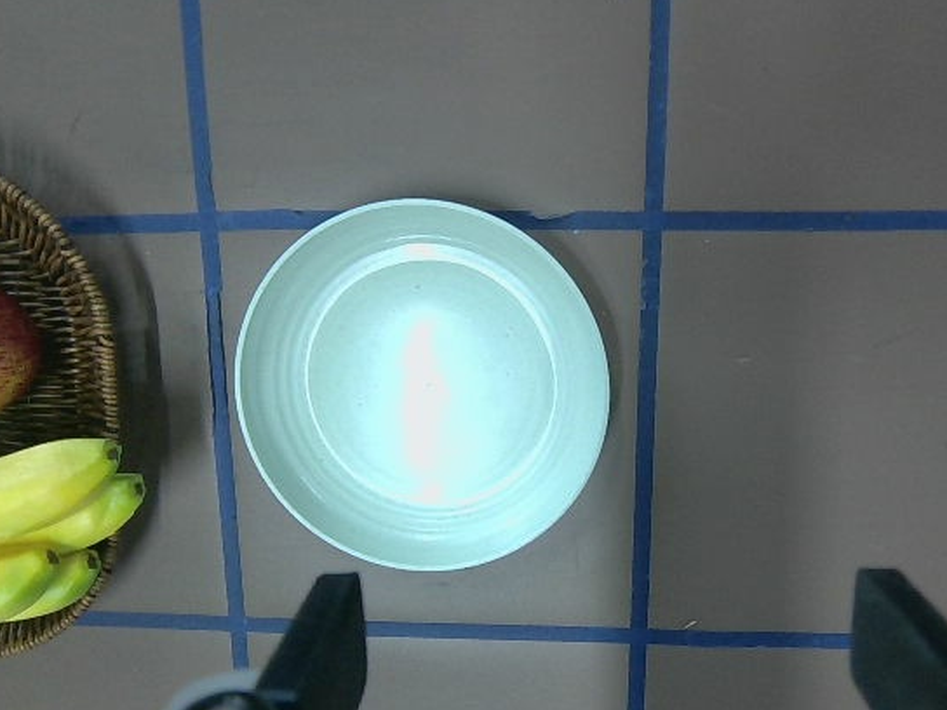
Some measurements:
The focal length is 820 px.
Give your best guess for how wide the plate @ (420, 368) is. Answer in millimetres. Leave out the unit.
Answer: 195
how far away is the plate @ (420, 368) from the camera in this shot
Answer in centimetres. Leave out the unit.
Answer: 43.8
